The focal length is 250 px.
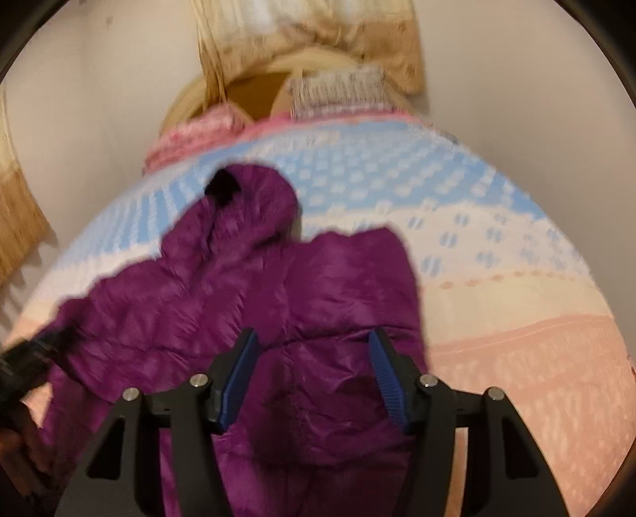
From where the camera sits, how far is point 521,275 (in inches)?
7.88

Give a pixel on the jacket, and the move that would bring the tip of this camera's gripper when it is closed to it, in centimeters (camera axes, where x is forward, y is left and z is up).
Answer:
(239, 286), offset (9.9, 7.1, 2.1)

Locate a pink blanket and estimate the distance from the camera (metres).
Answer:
(191,135), 1.040 metres

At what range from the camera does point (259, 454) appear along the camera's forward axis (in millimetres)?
120

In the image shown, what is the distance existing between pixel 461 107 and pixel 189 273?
182.0 cm

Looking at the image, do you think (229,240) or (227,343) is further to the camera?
(229,240)

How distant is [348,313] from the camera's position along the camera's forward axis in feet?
0.582

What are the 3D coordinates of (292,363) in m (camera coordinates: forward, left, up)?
(0.160, 0.013, -0.064)

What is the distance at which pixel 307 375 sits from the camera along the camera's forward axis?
0.503ft

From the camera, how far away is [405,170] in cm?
43.8

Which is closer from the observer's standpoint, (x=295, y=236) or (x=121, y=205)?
(x=295, y=236)

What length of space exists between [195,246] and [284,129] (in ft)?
3.002

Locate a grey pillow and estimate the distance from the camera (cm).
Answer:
(338, 92), 105.2 cm

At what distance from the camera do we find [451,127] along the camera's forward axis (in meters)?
1.251

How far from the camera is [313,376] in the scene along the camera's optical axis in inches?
5.99

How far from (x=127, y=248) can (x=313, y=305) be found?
0.471 metres

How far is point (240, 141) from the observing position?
37.85 inches

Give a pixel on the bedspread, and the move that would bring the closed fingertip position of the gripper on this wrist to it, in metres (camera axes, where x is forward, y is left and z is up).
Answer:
(497, 278), offset (0.078, -0.200, 0.028)

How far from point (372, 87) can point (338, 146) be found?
2.725ft

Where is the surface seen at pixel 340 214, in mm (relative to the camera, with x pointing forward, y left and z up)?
(346, -43, 81)

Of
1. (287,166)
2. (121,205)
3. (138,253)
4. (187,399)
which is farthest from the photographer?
(121,205)
